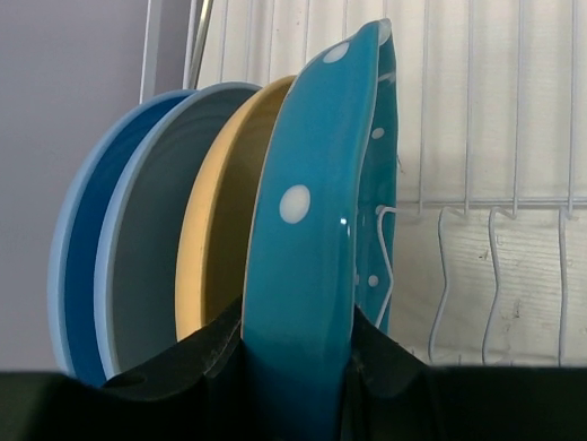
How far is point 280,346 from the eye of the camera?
0.083 m

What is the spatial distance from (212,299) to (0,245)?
236 mm

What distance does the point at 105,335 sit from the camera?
15.6cm

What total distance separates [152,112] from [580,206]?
10.25 inches

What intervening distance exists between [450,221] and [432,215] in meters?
0.013

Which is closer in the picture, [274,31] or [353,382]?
[353,382]

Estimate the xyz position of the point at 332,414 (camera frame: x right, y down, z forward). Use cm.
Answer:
(0.7, 3.6, 7.9)

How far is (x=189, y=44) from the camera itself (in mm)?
415

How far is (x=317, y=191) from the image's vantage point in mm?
85

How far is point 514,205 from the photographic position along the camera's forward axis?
28.7 centimetres

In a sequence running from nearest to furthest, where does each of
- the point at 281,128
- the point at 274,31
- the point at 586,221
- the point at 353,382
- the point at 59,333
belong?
the point at 353,382 → the point at 281,128 → the point at 59,333 → the point at 586,221 → the point at 274,31

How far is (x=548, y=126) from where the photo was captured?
288 millimetres

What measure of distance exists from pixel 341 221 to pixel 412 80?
0.279 meters

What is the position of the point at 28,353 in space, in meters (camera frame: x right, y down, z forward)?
(-0.199, 0.100, 0.333)

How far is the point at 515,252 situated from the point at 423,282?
0.063 meters

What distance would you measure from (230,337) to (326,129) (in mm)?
50

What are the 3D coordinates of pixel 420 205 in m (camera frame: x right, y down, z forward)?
(0.091, -0.011, 0.312)

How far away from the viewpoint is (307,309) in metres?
0.081

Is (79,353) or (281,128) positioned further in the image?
(79,353)

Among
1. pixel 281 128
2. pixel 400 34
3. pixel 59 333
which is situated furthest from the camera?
pixel 400 34

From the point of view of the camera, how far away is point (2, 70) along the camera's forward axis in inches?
11.80

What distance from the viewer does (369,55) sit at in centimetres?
10.2

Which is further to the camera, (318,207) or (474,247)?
(474,247)
